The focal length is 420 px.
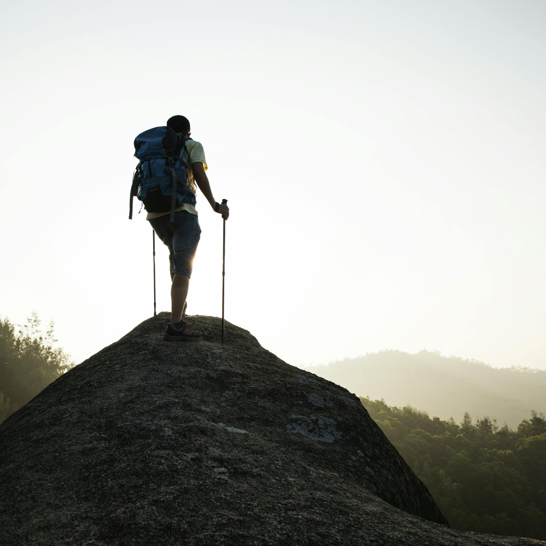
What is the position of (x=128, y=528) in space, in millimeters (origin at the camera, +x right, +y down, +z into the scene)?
(-825, 1453, 2389)

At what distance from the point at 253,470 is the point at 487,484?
6685cm

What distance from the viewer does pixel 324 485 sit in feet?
10.4

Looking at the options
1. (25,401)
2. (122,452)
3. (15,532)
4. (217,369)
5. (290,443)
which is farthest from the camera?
(25,401)

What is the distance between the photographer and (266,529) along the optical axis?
2.40 meters

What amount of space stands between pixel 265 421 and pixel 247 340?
2.76m

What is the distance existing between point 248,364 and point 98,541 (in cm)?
330

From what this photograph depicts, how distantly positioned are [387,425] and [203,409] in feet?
251

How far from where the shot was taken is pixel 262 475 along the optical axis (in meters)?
3.09

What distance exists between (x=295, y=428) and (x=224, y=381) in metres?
1.04

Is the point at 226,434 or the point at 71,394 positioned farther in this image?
the point at 71,394

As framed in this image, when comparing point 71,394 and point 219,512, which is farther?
point 71,394

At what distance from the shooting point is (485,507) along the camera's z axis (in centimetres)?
5519

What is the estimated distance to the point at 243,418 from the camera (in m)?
4.16

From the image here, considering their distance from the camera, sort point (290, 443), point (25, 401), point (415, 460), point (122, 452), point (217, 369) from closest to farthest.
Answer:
point (122, 452) < point (290, 443) < point (217, 369) < point (25, 401) < point (415, 460)

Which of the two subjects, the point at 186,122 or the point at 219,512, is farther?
the point at 186,122

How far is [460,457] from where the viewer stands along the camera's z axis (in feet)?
206

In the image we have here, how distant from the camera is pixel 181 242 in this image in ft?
18.2

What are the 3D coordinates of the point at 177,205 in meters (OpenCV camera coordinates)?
(-1.25, -0.89, 5.50)

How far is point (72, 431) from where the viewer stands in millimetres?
3566

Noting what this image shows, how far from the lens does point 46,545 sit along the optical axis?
228 centimetres

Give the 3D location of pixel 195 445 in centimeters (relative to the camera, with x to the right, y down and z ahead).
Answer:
(-61, 136, 331)

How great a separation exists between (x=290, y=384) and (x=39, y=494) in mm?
2971
